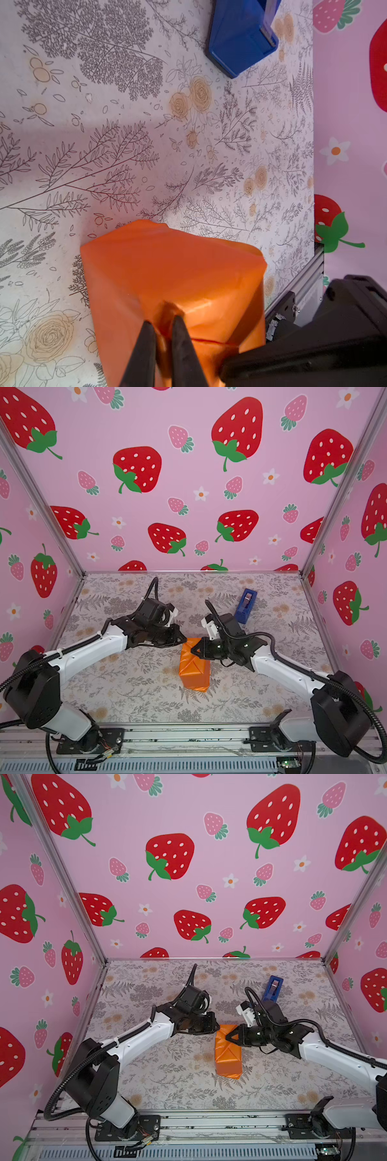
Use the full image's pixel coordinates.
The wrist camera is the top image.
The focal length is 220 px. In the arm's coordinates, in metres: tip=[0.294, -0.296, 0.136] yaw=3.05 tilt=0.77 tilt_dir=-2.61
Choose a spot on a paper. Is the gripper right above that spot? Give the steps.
Paper: pixel (172, 268)
Spot straight below the gripper: (128, 294)
Offset right in the image ≈ 0.022 m
Offset up in the image ≈ 0.012 m
Image right, in the arm's axes = (cos(yaw), sin(yaw)) = (cos(3.05), sin(3.05)) = (-0.996, 0.091)
Image up, in the arm's axes = (-sin(yaw), cos(yaw)) = (-0.091, -0.996)
Move = offset right × image right + offset up × image up = 0.022 × (-0.996, 0.091) + 0.012 × (-0.091, -0.996) = (-0.023, -0.010) m
New position = tip + move = (0.294, -0.296) + (-0.023, -0.010) = (0.271, -0.306) m
Distance to move = √((-0.023)² + (-0.010)²) = 0.025 m
Lined up (within 0.02 m)? 0.025 ≥ 0.02, so no
